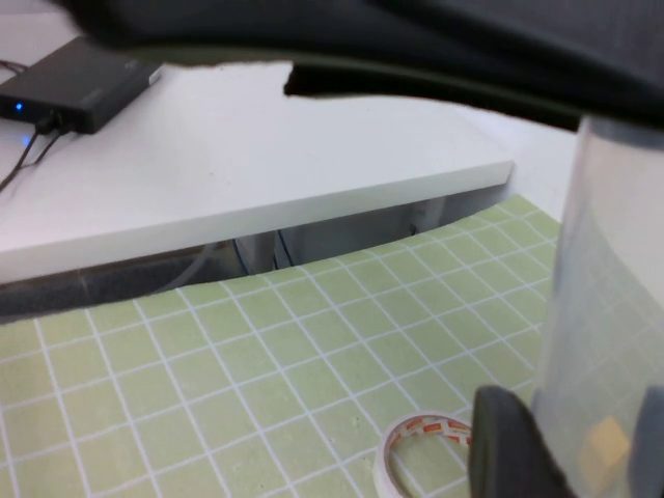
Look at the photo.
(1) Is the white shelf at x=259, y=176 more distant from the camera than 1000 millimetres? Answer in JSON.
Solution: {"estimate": false}
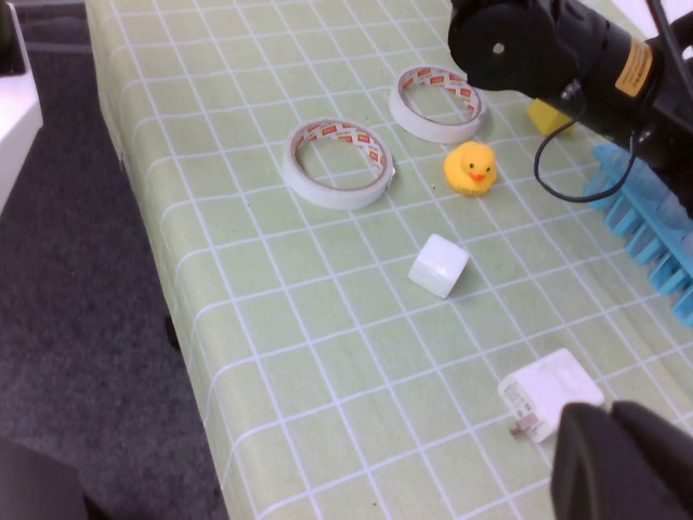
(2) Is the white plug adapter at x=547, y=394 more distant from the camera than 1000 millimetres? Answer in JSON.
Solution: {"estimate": false}
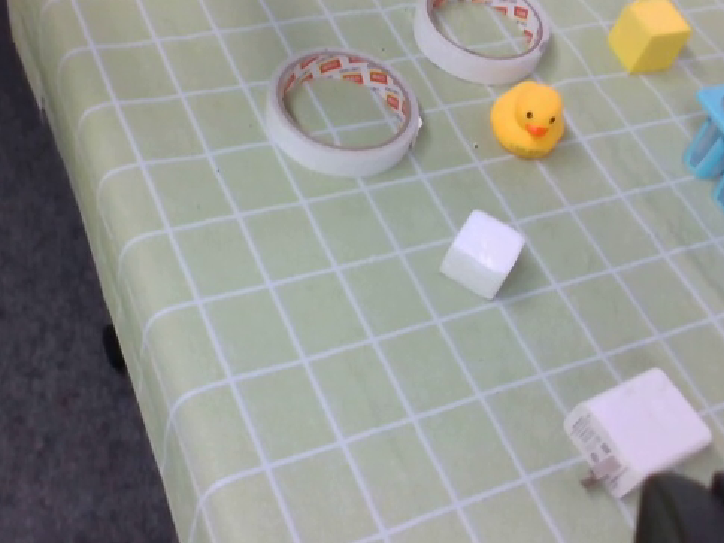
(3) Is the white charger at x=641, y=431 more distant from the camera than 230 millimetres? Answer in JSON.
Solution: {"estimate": true}
